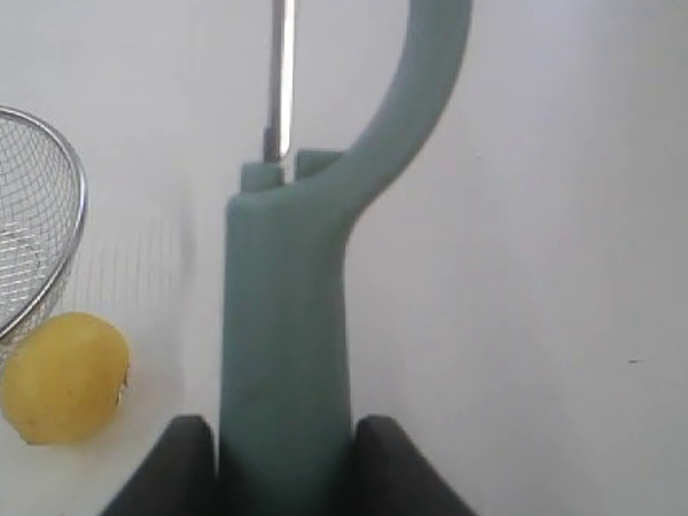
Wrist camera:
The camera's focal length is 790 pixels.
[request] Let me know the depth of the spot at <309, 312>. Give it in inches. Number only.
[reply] 4.3
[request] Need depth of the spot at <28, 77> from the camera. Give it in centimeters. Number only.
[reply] 58.1
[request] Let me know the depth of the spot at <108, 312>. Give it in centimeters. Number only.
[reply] 43.9
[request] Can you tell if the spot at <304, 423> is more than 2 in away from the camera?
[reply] yes
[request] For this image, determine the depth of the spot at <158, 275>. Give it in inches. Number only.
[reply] 17.7
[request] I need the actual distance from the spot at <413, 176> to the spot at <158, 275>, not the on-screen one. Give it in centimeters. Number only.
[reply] 16.1
